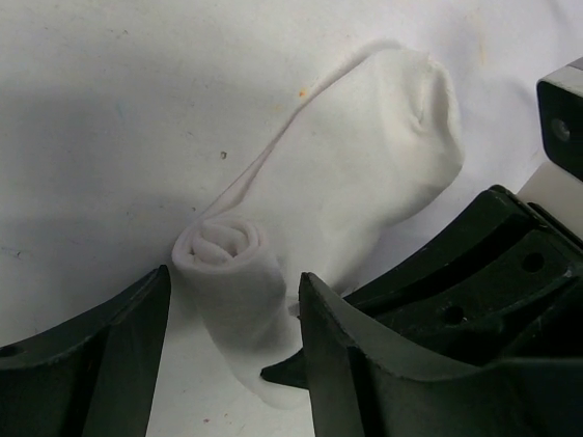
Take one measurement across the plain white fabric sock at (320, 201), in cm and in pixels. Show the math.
True span ≈ 15.9 cm
Edges: (217, 346), (426, 54)
Span in pixels = √((426 - 217)² + (346 - 54)²) = 359 px
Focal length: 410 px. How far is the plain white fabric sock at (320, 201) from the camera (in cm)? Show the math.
Distance from the camera = focal length · true span / span in pixels = 410 · 15.9 / 359 = 18.2 cm
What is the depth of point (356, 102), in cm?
17.2
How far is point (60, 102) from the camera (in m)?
0.12
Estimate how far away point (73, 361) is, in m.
0.07
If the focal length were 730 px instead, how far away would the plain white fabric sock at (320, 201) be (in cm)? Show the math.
Distance from the camera = focal length · true span / span in pixels = 730 · 15.9 / 359 = 32.3 cm
